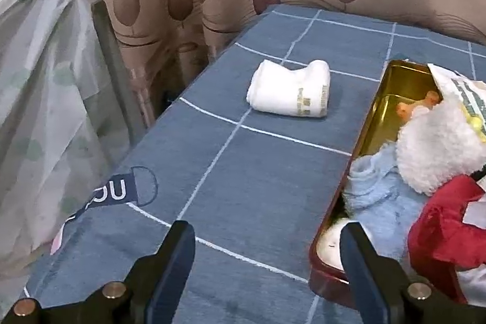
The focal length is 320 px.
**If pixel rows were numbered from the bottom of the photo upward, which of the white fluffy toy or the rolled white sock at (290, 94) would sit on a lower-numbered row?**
the white fluffy toy

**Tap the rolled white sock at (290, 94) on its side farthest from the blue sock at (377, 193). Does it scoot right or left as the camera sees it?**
right

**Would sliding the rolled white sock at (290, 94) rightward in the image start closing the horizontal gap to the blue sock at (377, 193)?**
yes

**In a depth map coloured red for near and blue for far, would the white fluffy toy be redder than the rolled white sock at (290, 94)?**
yes

